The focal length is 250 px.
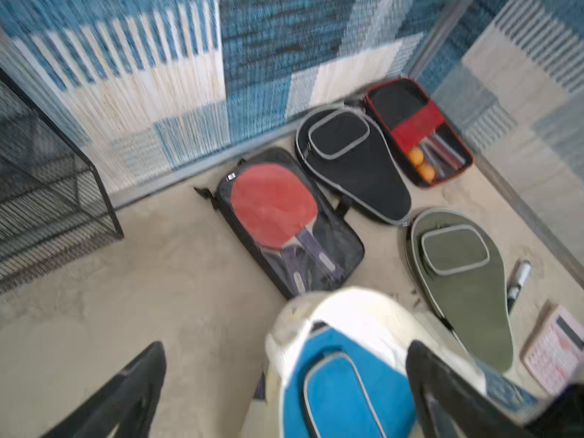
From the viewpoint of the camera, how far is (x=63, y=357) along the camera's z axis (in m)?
0.341

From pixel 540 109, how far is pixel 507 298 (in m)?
0.378

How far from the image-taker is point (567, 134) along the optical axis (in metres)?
0.503

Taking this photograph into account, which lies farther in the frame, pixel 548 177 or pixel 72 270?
pixel 548 177

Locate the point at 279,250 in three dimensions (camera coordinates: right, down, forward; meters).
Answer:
(-0.022, 0.049, 0.421)

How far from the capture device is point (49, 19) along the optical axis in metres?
0.225

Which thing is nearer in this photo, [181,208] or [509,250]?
[181,208]

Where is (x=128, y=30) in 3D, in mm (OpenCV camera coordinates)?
(-186, -201, 270)

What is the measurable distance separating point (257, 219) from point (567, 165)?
656 millimetres

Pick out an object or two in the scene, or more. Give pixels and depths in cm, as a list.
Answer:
- blue cover (331, 383): 32.6 cm

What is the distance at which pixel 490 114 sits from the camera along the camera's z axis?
0.603 meters

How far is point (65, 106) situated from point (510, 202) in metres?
0.851

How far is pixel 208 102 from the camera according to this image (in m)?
0.418

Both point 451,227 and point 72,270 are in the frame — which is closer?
point 72,270

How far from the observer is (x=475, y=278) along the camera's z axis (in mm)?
476

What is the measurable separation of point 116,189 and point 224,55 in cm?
28.6

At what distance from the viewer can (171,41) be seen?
11.97 inches

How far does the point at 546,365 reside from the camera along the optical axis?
456 mm
